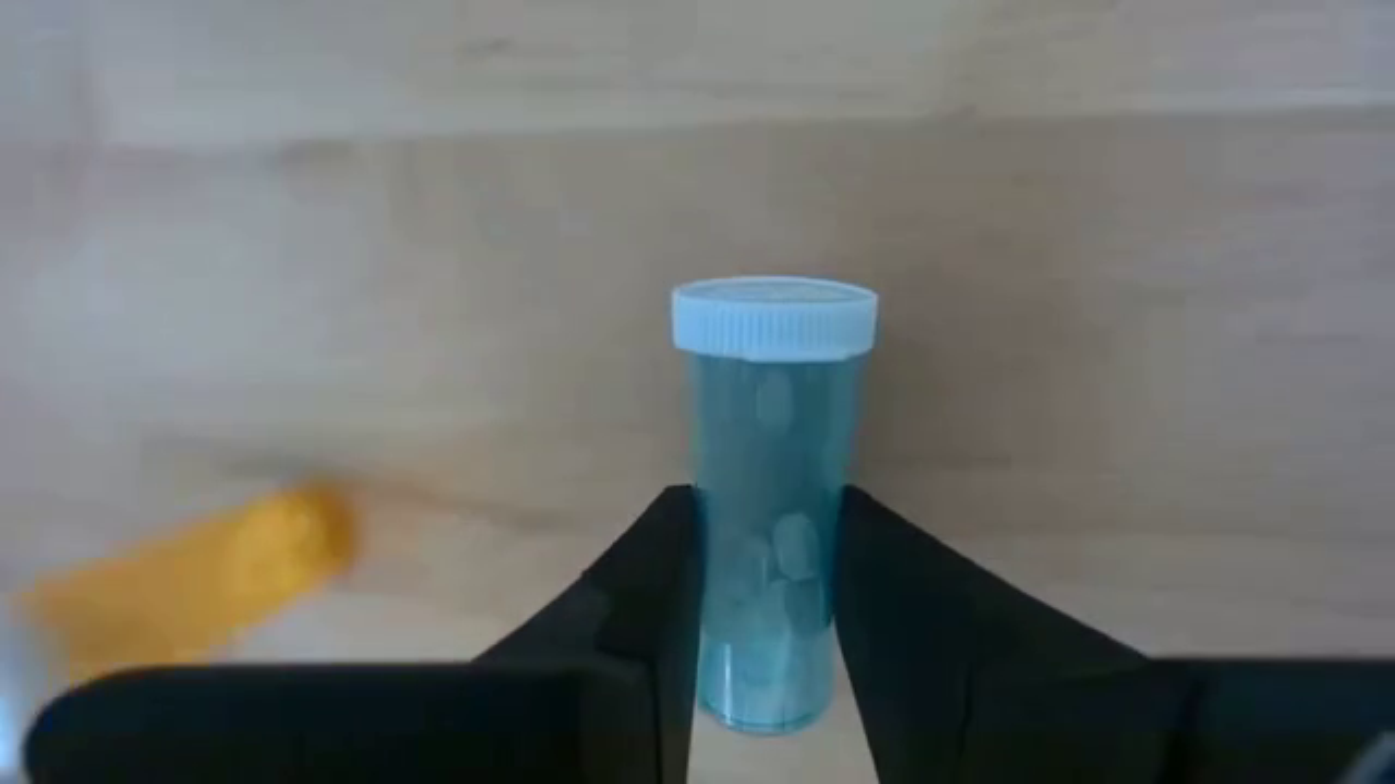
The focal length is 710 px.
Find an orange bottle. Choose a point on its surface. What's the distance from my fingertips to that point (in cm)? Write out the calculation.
Where the fingertips would meet: pixel (768, 521), depth ≈ 11.0 cm
Orange bottle: pixel (188, 578), depth ≈ 11.8 cm
Ahead = object depth - fingertip depth = 11.8 - 11.0 = 0.8 cm
Right of the fingertips ≈ -9.7 cm
Down from the fingertips ≈ 1.1 cm
Total distance = sqrt(ahead^2 + right^2 + down^2) = sqrt(0.8^2 + (-9.7)^2 + 1.1^2) = 9.8 cm
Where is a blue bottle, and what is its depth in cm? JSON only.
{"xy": [761, 523], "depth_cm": 9.4}
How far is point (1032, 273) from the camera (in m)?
0.097
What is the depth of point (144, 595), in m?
0.112
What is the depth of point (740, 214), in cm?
10.9
